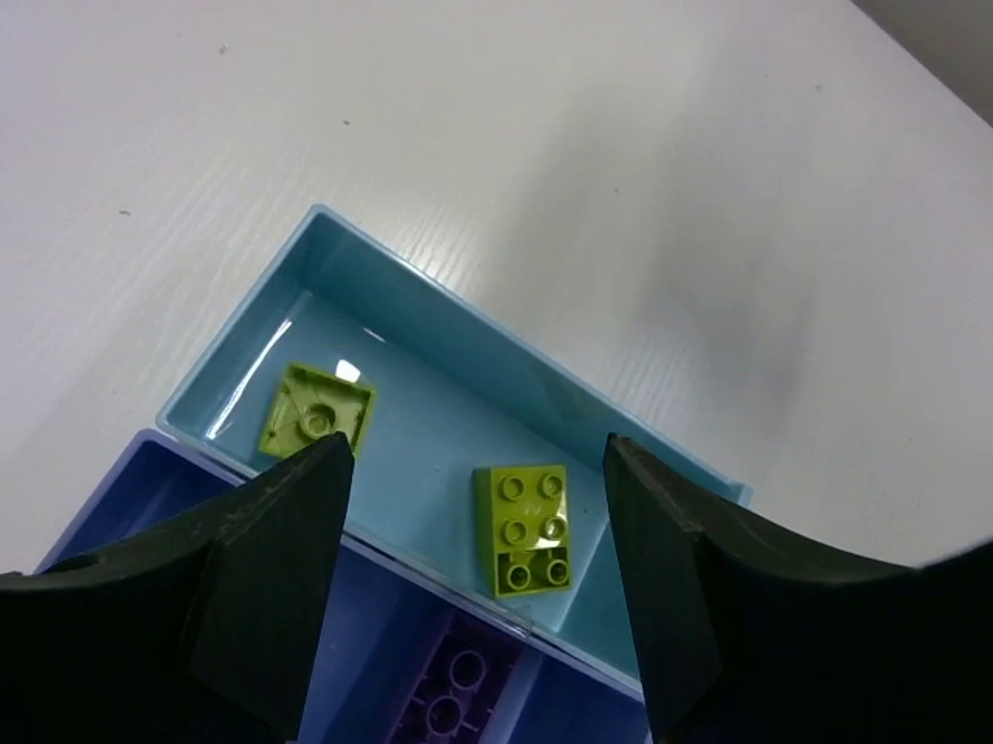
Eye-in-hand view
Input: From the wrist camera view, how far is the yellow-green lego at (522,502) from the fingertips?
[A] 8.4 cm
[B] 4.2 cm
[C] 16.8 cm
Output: [A] 8.4 cm
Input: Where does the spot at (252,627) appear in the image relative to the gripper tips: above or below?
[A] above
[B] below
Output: [B] below
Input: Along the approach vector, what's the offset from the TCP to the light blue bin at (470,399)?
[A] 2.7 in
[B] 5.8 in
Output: [A] 2.7 in
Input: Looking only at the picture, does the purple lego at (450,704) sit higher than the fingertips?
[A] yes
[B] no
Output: [B] no
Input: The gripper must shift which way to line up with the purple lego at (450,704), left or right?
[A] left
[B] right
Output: [A] left
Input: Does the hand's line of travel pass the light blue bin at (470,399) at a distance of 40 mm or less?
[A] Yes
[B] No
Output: [B] No
